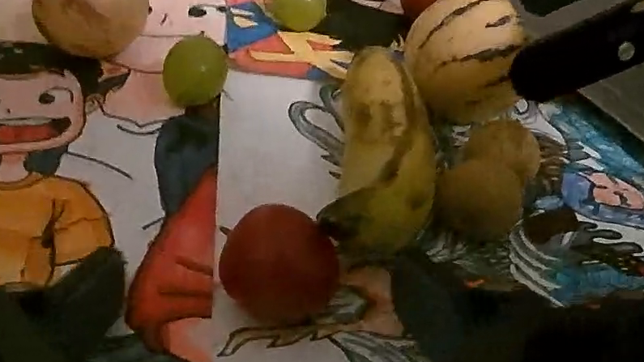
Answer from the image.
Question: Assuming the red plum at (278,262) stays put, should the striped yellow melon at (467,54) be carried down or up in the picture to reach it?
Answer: down

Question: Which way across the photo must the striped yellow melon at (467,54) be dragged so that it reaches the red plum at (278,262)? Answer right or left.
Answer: left

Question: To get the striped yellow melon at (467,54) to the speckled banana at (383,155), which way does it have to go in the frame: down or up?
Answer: down

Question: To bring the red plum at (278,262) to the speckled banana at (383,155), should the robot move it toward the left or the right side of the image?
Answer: right

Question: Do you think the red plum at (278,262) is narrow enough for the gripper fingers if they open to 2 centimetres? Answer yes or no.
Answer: no

